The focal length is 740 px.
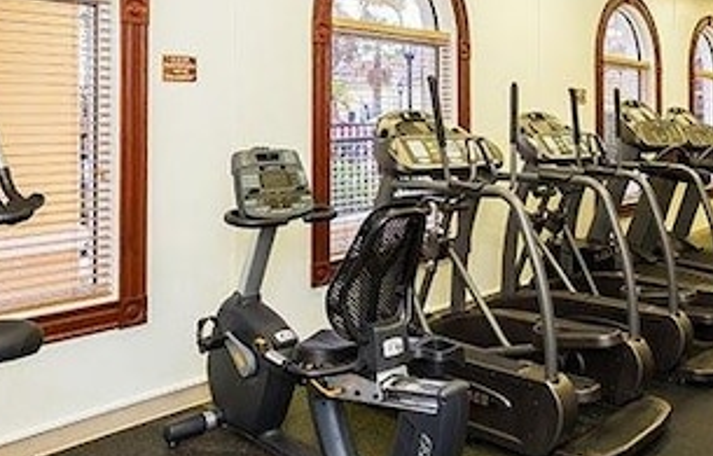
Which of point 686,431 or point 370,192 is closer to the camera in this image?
point 686,431

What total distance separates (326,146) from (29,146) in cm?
159

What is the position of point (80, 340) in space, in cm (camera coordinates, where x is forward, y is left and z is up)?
(362, 122, -48)

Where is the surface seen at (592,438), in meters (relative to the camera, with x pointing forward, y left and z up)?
(3.15, -1.01, -0.88)

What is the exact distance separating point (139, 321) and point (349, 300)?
1.42 metres

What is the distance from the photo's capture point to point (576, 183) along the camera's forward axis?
406cm

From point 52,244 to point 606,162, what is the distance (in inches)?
132

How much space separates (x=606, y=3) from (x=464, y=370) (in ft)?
15.1

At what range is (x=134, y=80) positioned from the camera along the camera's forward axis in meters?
3.58

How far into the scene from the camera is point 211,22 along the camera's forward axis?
12.6 ft

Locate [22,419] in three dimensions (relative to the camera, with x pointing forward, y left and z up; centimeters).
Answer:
(349, 140, -79)

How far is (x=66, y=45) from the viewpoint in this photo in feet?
11.5

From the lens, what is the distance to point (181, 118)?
3.81m

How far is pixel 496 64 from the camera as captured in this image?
5.53 metres

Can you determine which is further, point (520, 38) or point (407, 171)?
point (520, 38)

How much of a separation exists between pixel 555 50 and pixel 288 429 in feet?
12.9

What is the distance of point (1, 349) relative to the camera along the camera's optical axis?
2060mm

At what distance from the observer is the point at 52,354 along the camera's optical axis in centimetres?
355

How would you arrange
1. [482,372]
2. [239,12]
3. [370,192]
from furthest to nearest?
[370,192], [239,12], [482,372]

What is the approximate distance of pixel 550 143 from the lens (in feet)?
15.2

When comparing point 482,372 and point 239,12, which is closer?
point 482,372

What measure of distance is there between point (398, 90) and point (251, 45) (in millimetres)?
1382

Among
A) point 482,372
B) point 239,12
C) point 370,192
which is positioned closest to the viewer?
point 482,372
